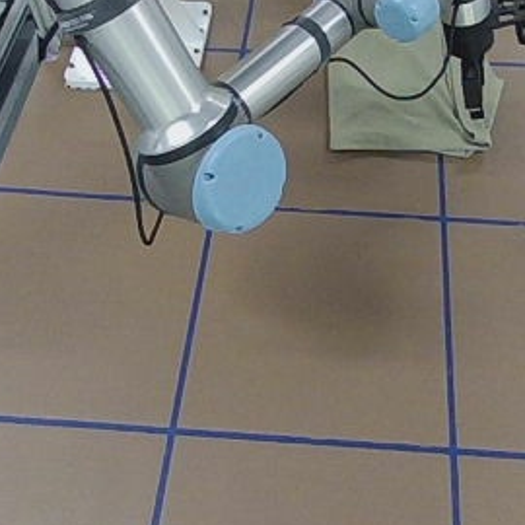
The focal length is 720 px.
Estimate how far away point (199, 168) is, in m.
0.725
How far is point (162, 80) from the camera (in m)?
0.700
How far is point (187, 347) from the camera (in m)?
1.099
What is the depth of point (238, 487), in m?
0.979
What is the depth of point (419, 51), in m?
1.452
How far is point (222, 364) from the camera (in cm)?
108.5
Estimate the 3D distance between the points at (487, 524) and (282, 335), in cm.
39.2
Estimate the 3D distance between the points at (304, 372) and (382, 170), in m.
0.419
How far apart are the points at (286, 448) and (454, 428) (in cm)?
24.0
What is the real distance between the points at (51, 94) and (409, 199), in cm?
72.7
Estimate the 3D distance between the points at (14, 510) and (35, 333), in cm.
26.5
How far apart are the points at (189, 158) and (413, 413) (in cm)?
53.6
